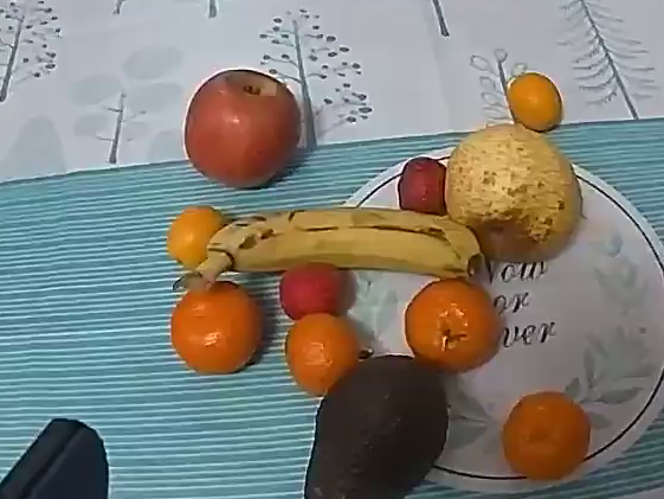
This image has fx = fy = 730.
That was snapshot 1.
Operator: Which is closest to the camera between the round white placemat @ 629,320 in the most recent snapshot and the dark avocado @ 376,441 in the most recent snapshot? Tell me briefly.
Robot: Going with the dark avocado.
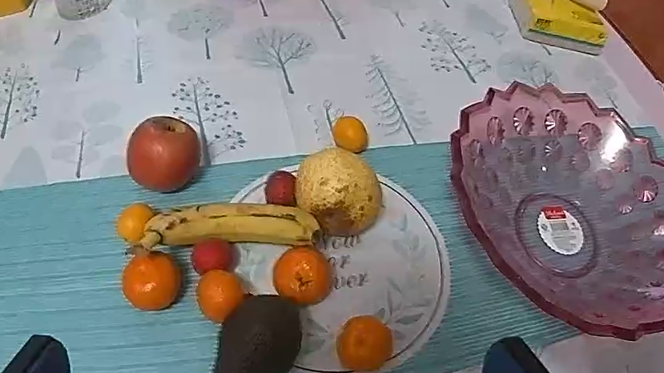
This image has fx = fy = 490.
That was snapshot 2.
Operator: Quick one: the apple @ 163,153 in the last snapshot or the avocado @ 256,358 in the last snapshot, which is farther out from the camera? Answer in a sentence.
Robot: The apple is deeper.
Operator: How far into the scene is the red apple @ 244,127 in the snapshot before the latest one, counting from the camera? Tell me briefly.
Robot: 38.1 centimetres or so.
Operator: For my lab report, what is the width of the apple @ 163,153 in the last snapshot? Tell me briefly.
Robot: About 6.7 centimetres across.
